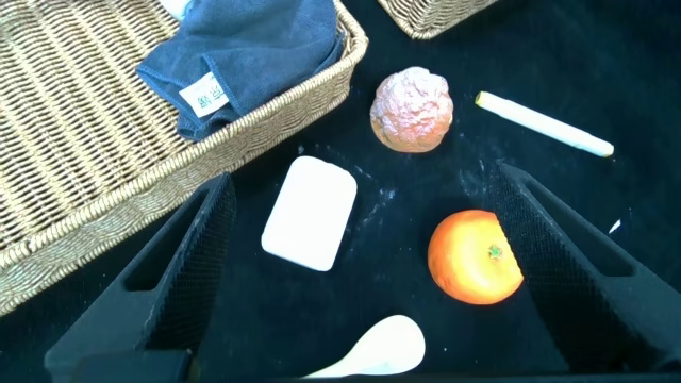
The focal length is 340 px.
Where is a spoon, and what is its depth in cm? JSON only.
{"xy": [386, 352], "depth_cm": 26.3}
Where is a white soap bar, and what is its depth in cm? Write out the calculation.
Position in the image: (315, 200)
Opposite edges: (293, 261), (328, 164)
Size in the image = sqrt((328 - 293)^2 + (261 - 164)^2) = 103 px
Physical size ≈ 8.4 cm
Distance from the camera = focal length * physical size / size in the image = 340 * 8.4 / 103 = 27.7 cm
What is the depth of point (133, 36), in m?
0.309
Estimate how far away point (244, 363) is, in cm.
25.2
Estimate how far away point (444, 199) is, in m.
0.320
